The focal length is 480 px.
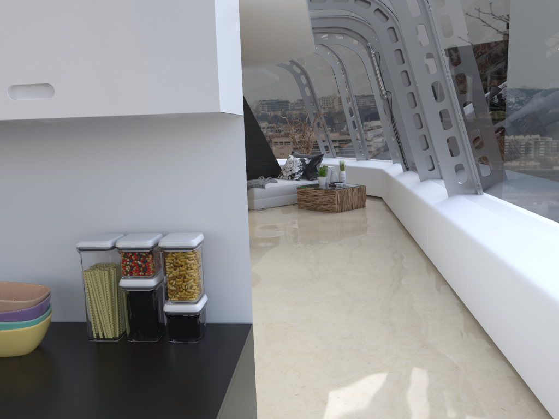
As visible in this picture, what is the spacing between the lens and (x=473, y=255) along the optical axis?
360cm

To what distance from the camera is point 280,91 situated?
11.8 m

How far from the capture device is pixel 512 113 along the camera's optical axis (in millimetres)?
3543

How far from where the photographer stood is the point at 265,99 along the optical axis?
1178 centimetres

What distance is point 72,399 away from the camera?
1.15 meters

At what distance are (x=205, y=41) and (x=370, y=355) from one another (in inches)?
101

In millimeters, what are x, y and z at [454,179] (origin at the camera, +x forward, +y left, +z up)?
(5120, -1850, 315)

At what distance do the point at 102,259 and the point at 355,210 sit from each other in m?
7.52

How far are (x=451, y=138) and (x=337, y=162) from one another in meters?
5.85

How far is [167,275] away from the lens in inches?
55.7

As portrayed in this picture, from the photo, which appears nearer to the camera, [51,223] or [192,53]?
[192,53]

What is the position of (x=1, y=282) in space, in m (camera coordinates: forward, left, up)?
(1.48, 0.85, -0.22)

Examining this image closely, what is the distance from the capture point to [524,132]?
11.2 feet

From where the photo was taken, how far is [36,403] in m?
1.14

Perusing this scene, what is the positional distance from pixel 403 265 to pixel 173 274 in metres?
4.12

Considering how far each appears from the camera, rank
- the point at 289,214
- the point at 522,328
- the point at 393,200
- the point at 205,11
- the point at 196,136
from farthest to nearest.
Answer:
the point at 289,214 > the point at 393,200 > the point at 522,328 > the point at 196,136 > the point at 205,11

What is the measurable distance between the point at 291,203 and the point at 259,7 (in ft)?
14.4

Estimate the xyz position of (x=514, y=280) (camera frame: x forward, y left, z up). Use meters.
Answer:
(2.80, -1.36, -0.41)

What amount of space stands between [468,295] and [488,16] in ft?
6.74

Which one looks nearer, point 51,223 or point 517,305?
point 51,223

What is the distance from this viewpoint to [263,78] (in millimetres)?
11692

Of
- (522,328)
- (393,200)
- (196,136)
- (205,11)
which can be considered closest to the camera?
(205,11)

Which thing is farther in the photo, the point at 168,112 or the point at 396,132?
the point at 396,132
